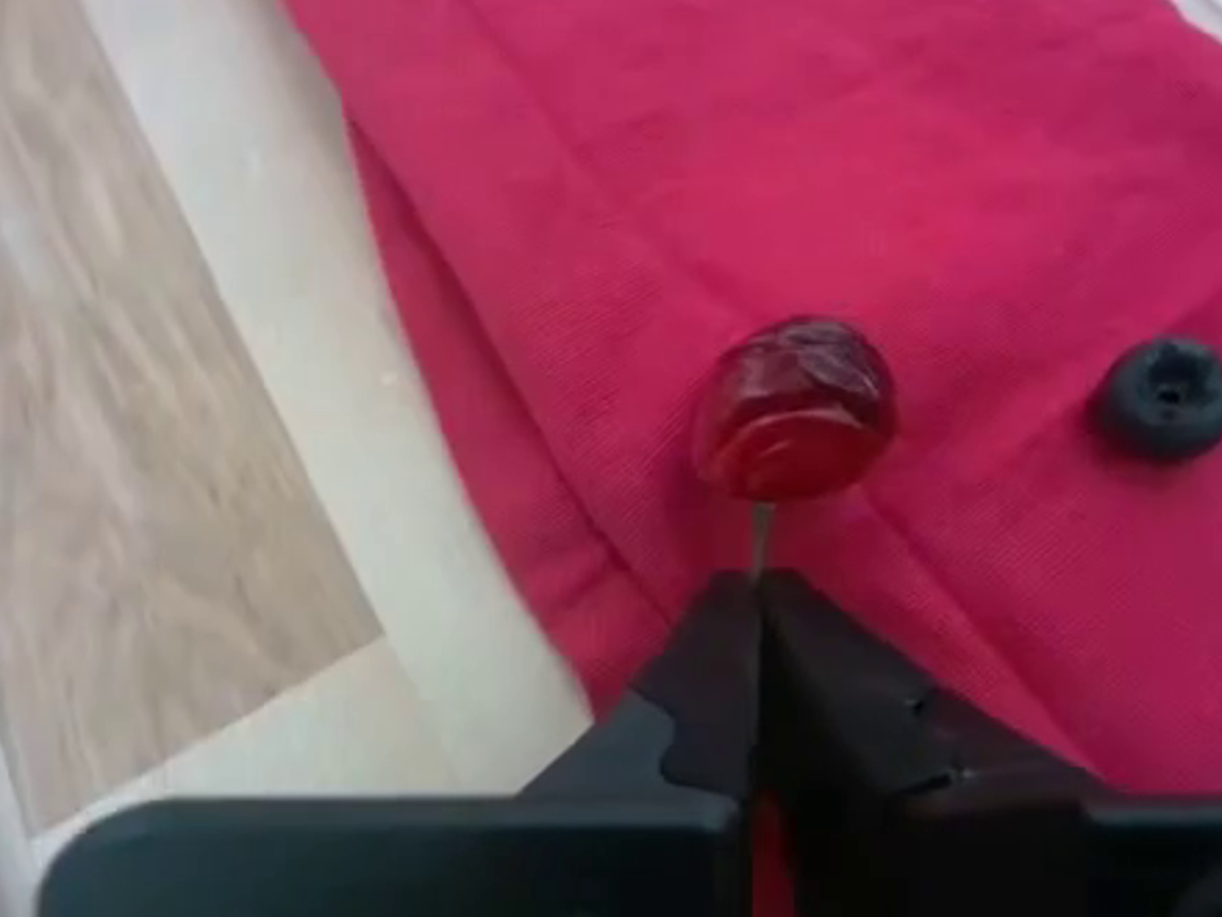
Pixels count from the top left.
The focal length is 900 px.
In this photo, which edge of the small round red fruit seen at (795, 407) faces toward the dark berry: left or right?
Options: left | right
right
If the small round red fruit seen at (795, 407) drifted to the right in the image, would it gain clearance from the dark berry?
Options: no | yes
no
